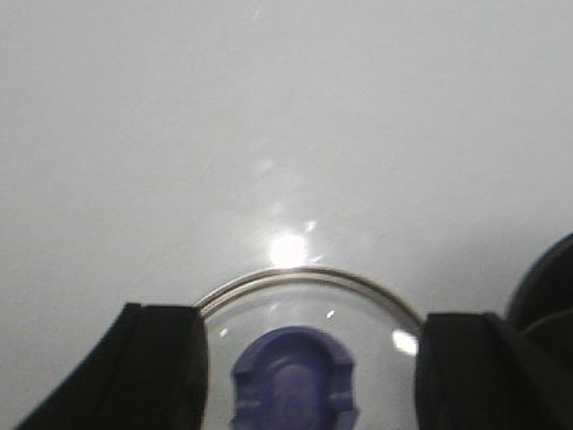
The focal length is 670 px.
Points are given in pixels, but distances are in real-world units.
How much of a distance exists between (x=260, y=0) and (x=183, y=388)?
18.12 inches

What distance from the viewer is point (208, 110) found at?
461 millimetres

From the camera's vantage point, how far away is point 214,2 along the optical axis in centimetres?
51.5

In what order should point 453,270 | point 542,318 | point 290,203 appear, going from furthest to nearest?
point 290,203, point 453,270, point 542,318

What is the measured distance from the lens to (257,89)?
1.538 ft

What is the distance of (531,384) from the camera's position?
8.9 centimetres

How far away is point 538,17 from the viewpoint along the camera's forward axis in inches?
19.31

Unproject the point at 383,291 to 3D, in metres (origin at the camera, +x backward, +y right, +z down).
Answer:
(-0.374, 0.054, 0.042)

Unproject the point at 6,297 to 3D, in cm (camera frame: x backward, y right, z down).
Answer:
(-39.5, -15.9, 4.7)

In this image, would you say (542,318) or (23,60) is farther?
(23,60)

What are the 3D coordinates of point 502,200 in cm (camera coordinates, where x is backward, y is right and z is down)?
(-41.2, 13.4, -0.9)

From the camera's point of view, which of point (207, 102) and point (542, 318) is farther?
point (207, 102)

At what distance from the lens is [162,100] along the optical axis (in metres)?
0.47

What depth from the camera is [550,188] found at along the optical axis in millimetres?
414

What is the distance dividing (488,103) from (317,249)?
161 millimetres

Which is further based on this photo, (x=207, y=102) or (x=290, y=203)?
(x=207, y=102)

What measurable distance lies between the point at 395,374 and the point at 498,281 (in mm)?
83

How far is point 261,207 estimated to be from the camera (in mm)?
418

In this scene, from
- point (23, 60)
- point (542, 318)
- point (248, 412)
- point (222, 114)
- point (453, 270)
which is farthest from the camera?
point (23, 60)

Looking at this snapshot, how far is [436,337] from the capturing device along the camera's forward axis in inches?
4.11

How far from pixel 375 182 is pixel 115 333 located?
0.33 metres

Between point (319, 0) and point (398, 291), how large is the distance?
24.6 centimetres

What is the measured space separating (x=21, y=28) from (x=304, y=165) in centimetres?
24.5
